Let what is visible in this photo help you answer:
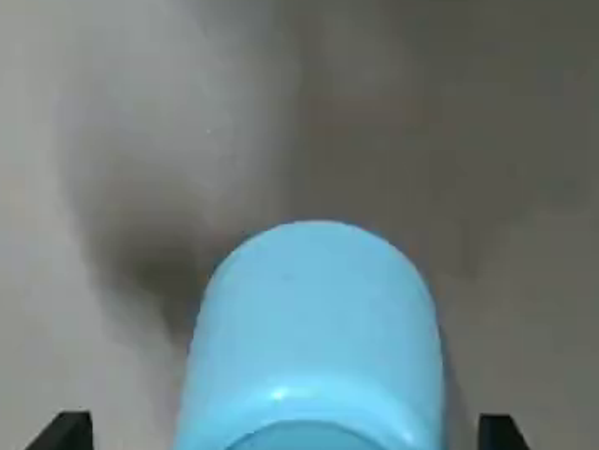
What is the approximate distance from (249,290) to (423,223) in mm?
63

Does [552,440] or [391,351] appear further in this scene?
[552,440]

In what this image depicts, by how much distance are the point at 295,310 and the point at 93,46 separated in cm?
10.0

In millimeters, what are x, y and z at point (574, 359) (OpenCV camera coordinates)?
(86, 42, 202)

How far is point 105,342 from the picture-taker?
20.8cm

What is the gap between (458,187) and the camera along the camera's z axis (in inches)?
7.52

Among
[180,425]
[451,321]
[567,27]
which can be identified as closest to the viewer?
[180,425]

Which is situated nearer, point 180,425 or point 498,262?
point 180,425

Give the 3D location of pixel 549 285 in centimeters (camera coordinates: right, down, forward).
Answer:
(7.6, 1.9, 19.7)

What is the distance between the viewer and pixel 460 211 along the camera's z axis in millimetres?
193

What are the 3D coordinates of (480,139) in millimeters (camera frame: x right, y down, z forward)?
(53, -25, 187)

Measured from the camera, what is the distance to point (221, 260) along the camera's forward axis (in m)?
0.200

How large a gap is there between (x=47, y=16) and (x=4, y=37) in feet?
0.047

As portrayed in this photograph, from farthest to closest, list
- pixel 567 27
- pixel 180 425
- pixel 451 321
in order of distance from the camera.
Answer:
1. pixel 451 321
2. pixel 567 27
3. pixel 180 425

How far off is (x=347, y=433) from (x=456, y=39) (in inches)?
4.52

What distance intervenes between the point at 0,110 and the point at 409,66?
0.391 feet

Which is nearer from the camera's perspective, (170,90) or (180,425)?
(180,425)

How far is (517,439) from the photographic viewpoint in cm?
12.4

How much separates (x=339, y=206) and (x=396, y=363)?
6.9 centimetres

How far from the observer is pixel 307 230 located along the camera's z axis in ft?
0.597

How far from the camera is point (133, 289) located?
0.668 feet

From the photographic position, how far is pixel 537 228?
0.632 feet

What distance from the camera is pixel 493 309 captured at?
199mm
